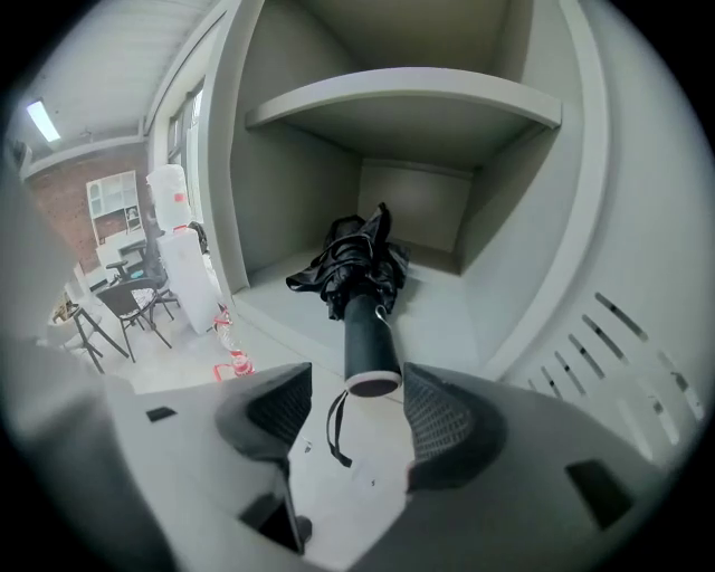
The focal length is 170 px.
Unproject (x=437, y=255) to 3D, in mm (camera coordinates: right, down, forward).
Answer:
(189, -67, 371)

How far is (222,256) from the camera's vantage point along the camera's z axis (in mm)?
147

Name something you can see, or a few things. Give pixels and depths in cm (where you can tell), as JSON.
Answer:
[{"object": "thin black strap", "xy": [332, 429]}, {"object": "black umbrella", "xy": [360, 273], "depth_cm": 13.4}, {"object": "shelf", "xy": [401, 95]}]

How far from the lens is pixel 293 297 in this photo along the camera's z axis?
0.18 metres

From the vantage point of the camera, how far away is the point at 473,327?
0.16m

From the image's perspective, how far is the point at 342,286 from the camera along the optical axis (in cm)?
13.0

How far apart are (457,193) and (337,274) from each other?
1.302ft

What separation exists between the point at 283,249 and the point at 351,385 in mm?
238

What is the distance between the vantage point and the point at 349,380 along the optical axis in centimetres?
9.2

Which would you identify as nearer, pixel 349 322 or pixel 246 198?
pixel 349 322

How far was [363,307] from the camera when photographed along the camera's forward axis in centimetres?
11.7

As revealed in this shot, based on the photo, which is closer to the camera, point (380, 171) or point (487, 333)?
point (487, 333)

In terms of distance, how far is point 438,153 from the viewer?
0.24 m

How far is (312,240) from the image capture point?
0.32m

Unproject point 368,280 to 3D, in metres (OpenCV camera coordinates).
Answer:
(0.009, -0.002, 0.135)

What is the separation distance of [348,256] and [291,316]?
3.08 inches

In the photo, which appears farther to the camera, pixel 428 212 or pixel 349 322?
pixel 428 212

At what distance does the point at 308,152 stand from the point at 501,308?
1.094 feet
